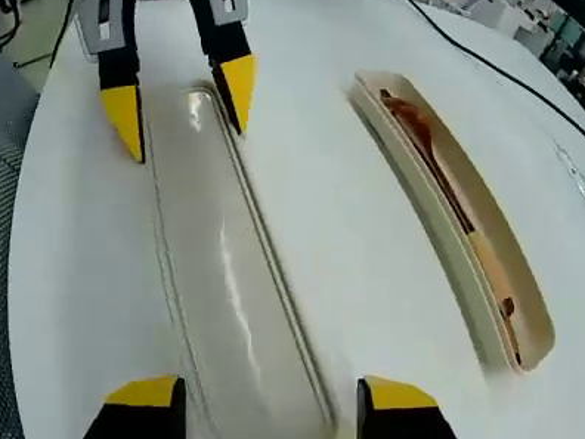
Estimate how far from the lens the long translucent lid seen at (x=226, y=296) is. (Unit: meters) 0.139m.
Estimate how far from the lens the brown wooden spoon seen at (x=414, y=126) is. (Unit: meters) 0.214m.
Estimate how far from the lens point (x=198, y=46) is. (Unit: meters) 0.253m.
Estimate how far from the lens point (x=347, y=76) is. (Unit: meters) 0.261m.
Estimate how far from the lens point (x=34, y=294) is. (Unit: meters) 0.117m.
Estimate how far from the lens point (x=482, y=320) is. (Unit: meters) 0.145m.
